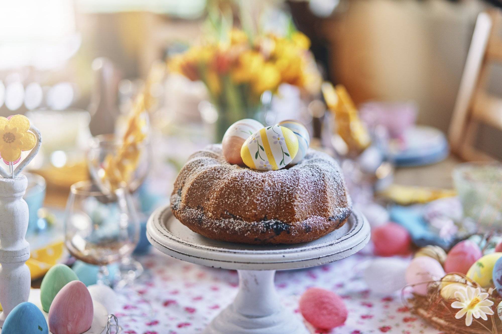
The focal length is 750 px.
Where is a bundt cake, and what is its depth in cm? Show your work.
Pixel: (261, 198)
Opposite edges: (170, 197), (350, 201)
Size in the image = sqrt((350 - 170)^2 + (201 - 197)^2) = 180 px
Real size ≈ 21.2 cm
Distance from the camera = focal length * real size / size in the image = 750 * 21.2 / 180 = 88.3 cm
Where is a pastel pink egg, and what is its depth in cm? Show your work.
Pixel: (71, 310)
Opposite edges: (62, 333), (81, 282)
Size in the image = sqrt((81 - 62)^2 + (333 - 282)^2) = 54 px
Real size ≈ 6.5 cm
Distance from the camera = focal length * real size / size in the image = 750 * 6.5 / 54 = 90.3 cm
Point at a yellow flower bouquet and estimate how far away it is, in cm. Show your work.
Pixel: (247, 70)
Opposite edges: (170, 70), (313, 62)
Size in the image = sqrt((313 - 170)^2 + (70 - 62)^2) = 143 px
Real size ≈ 26.4 cm
Distance from the camera = focal length * real size / size in the image = 750 * 26.4 / 143 = 138.5 cm
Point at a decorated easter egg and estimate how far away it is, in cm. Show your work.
Pixel: (269, 148)
Opposite edges: (242, 157), (297, 139)
Size in the image = sqrt((297 - 242)^2 + (157 - 139)^2) = 58 px
Real size ≈ 7.1 cm
Distance from the camera = focal length * real size / size in the image = 750 * 7.1 / 58 = 91.8 cm
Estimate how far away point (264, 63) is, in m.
1.362
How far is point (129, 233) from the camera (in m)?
1.049
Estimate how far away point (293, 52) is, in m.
1.370
